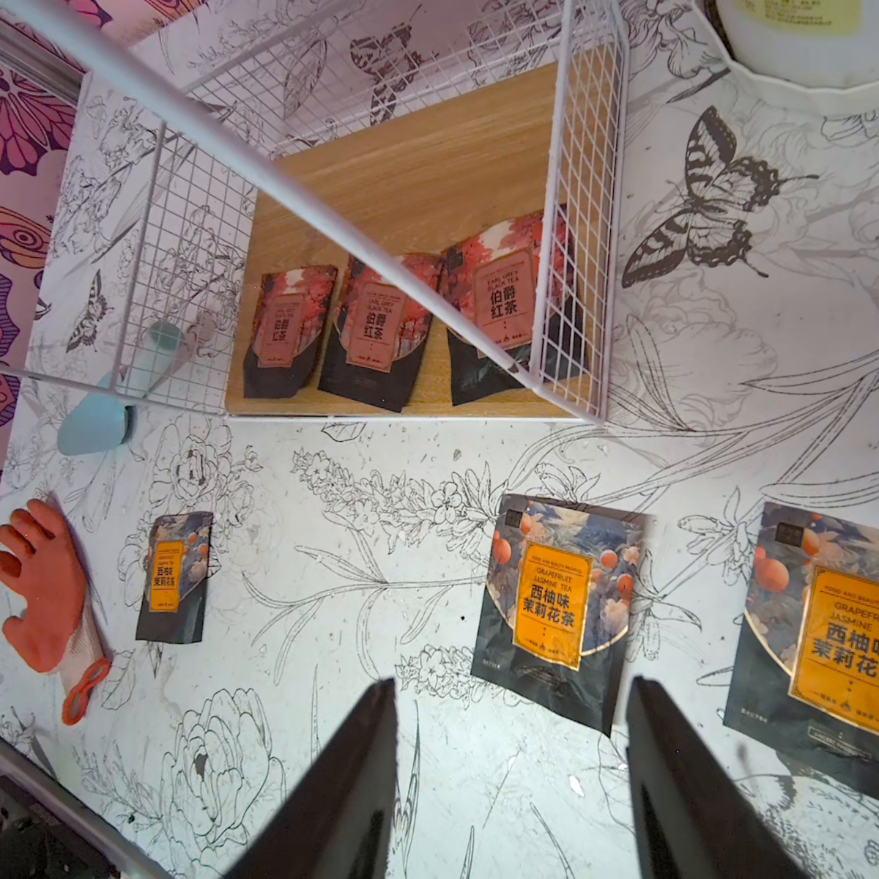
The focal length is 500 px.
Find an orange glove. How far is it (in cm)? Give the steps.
Location: (51, 636)
Edge pixels: (17, 508), (77, 722)
Apparent size = sqrt((77 - 17)**2 + (722 - 508)**2) = 222 px
Physical size ~ 21.6 cm
Depth = focal length * physical size / apparent size = 500 * 21.6 / 222 = 48.6 cm
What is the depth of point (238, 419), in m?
0.376
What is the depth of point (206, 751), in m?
0.350
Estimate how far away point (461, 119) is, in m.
0.312
